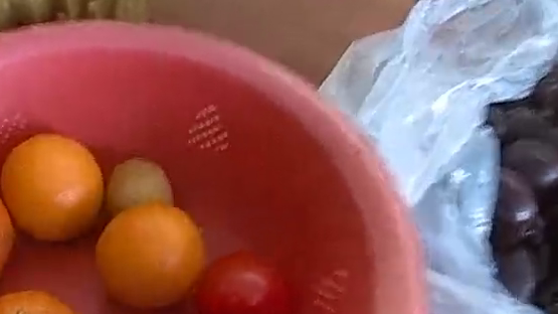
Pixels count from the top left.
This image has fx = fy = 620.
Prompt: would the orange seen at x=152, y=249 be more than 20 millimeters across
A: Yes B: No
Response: A

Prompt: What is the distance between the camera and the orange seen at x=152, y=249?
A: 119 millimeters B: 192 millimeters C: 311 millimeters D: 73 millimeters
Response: B

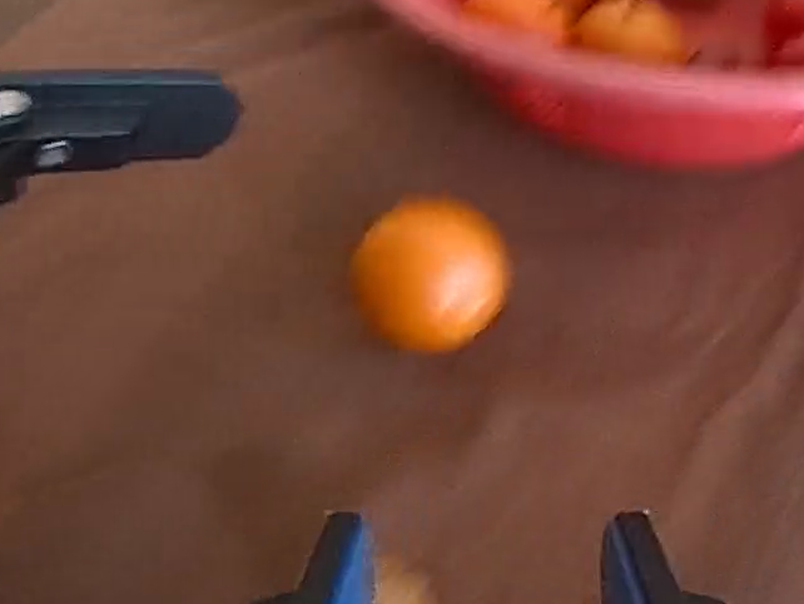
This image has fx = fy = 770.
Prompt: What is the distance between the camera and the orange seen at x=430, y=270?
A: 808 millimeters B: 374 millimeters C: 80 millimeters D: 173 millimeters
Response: D

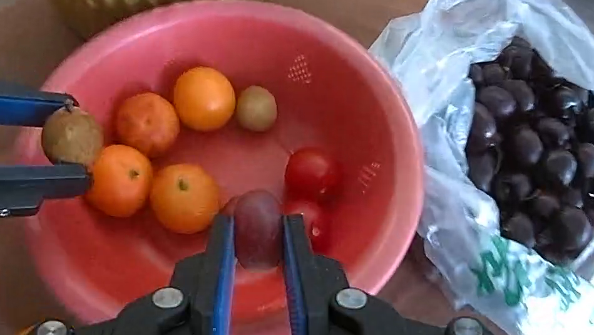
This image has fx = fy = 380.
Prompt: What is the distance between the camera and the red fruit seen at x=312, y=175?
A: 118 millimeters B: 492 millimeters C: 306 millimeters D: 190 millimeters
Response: D

